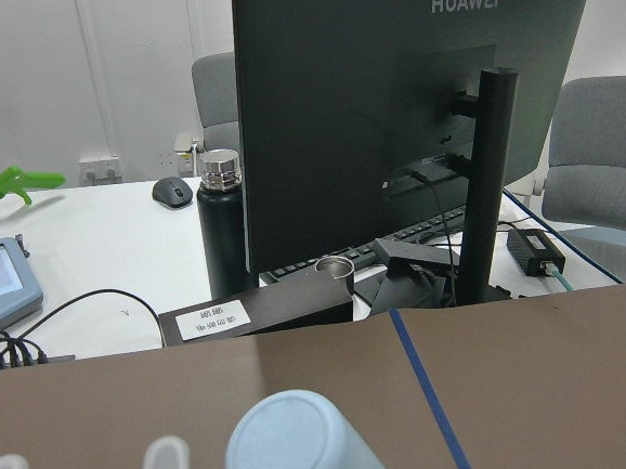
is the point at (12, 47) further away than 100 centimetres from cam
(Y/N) Y
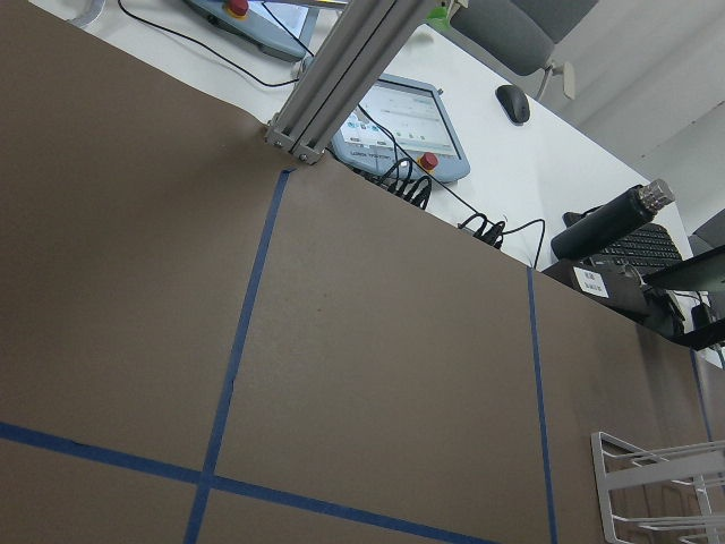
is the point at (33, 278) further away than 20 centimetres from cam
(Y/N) Y
